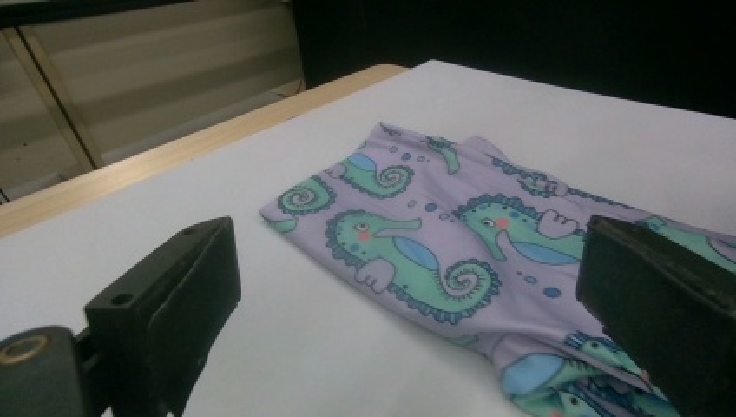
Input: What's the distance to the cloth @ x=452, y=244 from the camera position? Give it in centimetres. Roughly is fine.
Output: approximately 23 centimetres
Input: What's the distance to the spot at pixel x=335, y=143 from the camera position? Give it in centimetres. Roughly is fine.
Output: approximately 37 centimetres
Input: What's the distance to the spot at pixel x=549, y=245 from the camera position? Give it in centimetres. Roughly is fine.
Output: approximately 23 centimetres
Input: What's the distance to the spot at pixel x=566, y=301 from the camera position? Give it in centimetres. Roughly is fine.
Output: approximately 18 centimetres
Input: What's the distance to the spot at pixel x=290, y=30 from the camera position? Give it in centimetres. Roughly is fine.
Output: approximately 167 centimetres
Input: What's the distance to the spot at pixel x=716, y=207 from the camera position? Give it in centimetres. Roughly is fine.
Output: approximately 28 centimetres
